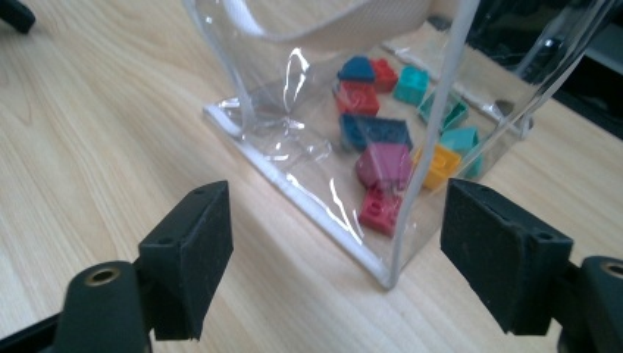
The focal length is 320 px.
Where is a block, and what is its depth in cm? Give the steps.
Location: (409, 91)
Endpoints: (406, 102), (417, 69)
Apparent size = sqrt((417 - 406)**2 + (102 - 69)**2) = 35 px
Actual size ~ 3.6 cm
Distance from the camera = focal length * actual size / apparent size = 320 * 3.6 / 35 = 32.9 cm
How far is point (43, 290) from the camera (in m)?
0.171
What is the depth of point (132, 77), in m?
0.279
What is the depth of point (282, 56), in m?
0.335
